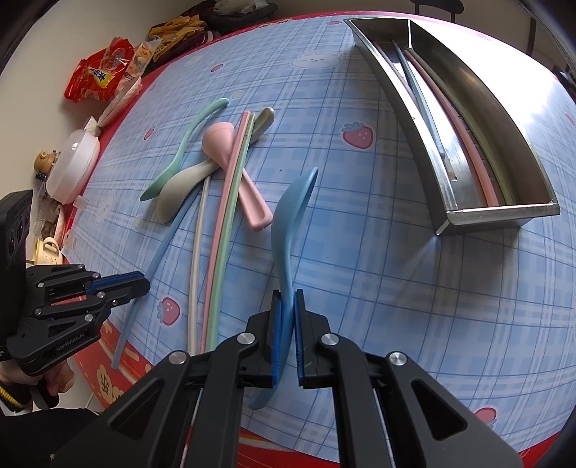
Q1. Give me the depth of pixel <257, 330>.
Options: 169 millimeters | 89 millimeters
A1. 89 millimeters

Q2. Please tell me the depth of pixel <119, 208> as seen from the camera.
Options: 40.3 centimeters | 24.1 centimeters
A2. 24.1 centimeters

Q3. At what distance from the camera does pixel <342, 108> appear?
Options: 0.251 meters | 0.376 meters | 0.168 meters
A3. 0.168 meters

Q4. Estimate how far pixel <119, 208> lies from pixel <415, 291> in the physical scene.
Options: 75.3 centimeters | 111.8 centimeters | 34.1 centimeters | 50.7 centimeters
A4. 34.1 centimeters

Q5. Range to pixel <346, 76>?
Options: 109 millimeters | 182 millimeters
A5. 182 millimeters

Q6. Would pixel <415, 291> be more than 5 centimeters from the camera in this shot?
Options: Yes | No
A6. Yes

